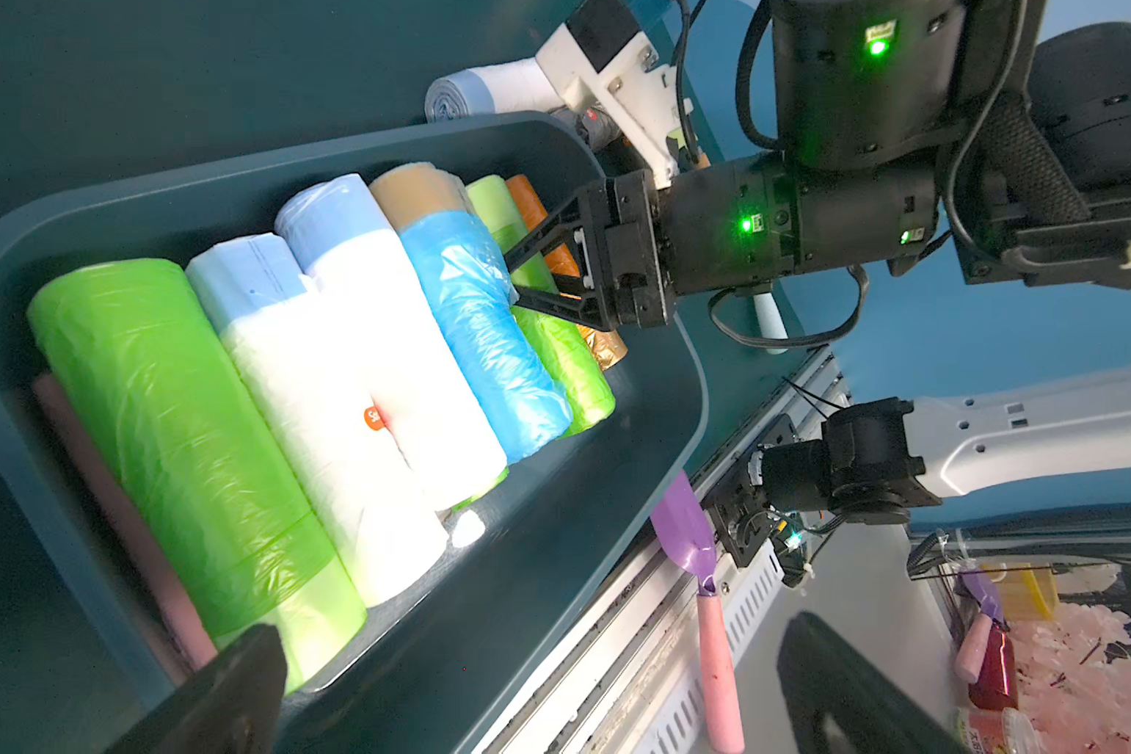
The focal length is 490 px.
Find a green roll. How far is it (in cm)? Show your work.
Pixel: (123, 333)
Endpoints: (88, 267), (315, 673)
Size in the image = √((315 - 88)² + (673 - 267)²) = 465 px
True size ≈ 14.3 cm
Distance from the camera = focal length × true size / size in the image = 490 × 14.3 / 465 = 15.1 cm
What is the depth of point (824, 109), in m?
0.18
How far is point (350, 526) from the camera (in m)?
0.19
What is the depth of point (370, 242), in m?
0.22
